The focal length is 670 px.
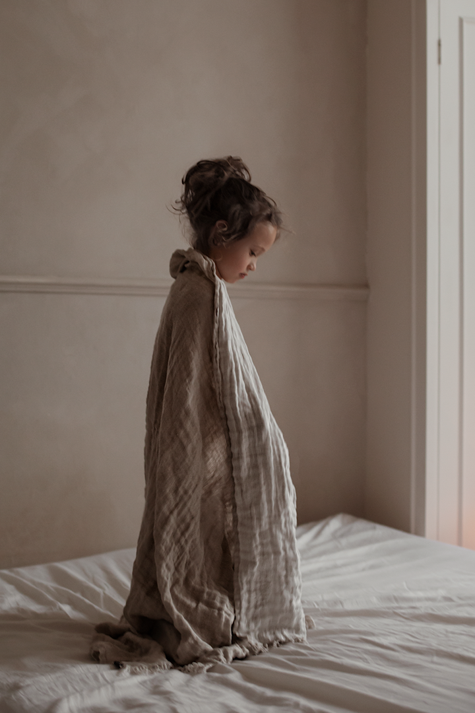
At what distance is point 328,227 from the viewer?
2.92 meters

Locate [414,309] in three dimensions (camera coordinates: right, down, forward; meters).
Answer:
(0.72, -0.19, 2.69)

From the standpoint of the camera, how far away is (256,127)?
108 inches

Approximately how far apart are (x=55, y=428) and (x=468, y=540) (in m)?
1.69

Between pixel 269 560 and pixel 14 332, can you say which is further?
pixel 14 332

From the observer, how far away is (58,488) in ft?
7.91

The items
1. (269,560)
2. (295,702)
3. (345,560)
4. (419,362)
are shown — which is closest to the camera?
(295,702)

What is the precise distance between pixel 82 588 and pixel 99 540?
0.57 m

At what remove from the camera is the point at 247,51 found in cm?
271

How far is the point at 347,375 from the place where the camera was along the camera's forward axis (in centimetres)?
298

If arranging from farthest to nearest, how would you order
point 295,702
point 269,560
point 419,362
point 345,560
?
1. point 419,362
2. point 345,560
3. point 269,560
4. point 295,702

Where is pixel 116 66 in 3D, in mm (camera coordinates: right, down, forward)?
(-446, -1069, 2459)

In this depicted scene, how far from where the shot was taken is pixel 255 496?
1.43 meters

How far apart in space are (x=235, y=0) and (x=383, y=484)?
6.86ft

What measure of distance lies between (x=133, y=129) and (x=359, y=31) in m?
1.19

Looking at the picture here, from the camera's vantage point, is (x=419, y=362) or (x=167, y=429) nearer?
(x=167, y=429)

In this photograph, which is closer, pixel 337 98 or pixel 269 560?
pixel 269 560

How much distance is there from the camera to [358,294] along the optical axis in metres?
2.96

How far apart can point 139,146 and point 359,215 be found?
1045 mm

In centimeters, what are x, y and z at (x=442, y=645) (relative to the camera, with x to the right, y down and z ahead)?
(45, 63, 147)

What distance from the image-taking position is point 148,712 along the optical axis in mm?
1164

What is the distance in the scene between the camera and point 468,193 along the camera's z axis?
2.67m

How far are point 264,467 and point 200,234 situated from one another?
56 centimetres
